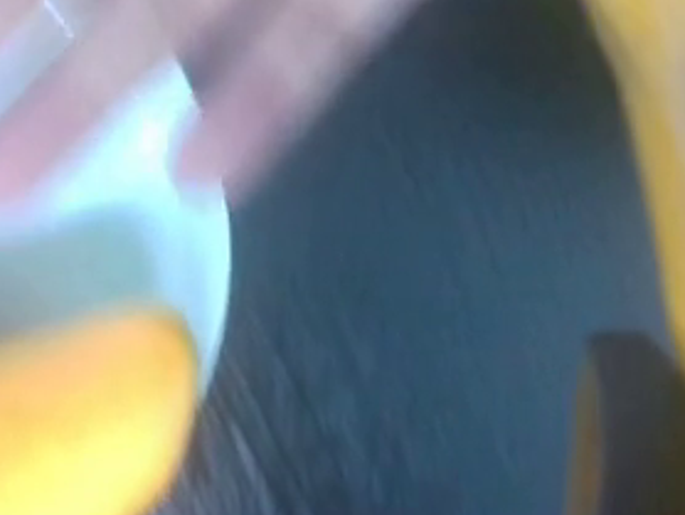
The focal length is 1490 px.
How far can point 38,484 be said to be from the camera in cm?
36.2

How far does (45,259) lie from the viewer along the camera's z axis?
0.409 meters

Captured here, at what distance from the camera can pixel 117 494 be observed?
1.239 feet

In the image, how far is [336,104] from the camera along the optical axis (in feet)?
1.475

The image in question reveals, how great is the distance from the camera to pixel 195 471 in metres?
0.438

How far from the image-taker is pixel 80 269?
16.28 inches
